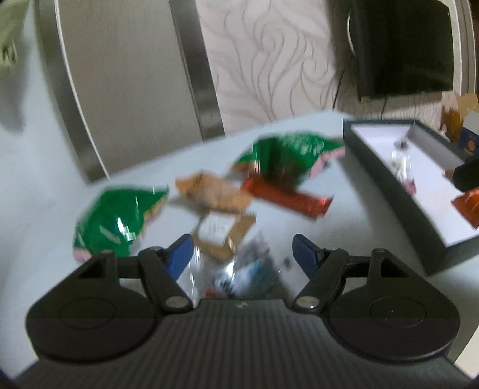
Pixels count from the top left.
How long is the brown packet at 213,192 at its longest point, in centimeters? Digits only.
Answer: 8.5
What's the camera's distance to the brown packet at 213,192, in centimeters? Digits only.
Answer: 25.7
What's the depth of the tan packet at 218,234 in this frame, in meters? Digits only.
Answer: 0.202
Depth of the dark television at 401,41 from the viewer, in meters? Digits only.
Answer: 0.525
